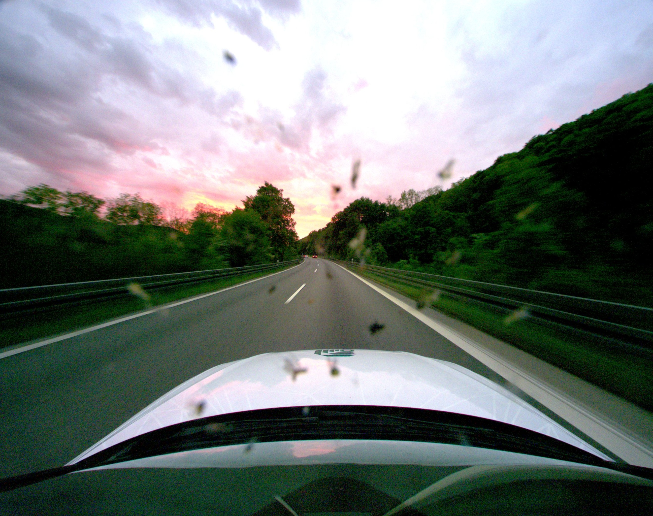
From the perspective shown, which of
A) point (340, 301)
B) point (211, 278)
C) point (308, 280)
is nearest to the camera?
point (340, 301)

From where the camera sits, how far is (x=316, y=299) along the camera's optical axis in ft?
30.0

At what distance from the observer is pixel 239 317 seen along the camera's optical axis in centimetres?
646

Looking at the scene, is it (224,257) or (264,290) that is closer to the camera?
(264,290)

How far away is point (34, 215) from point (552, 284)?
3372 inches

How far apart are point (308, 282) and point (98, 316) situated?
10.5 meters

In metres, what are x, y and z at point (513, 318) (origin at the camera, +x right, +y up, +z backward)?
(3.71, -1.23, -4.96)

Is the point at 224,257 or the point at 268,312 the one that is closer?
the point at 268,312

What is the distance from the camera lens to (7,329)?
195 inches

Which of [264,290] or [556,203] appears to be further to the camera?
[556,203]

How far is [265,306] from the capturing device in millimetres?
7866

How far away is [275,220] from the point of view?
4823 cm

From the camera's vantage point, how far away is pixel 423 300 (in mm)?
8419

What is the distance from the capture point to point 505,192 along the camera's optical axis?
75.8ft

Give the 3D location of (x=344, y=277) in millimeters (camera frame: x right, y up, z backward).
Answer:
(1049, -1629, -19193)

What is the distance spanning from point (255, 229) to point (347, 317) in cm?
2190

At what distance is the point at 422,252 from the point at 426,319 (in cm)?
7843

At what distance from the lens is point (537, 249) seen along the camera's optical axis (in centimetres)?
1706

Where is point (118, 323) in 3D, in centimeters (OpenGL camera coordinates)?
(-530, -163, -608)

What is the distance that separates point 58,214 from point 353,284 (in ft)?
214

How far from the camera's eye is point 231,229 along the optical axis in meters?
25.2

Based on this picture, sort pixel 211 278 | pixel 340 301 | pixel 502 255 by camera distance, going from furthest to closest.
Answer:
pixel 502 255 → pixel 211 278 → pixel 340 301

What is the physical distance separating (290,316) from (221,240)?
2170 cm
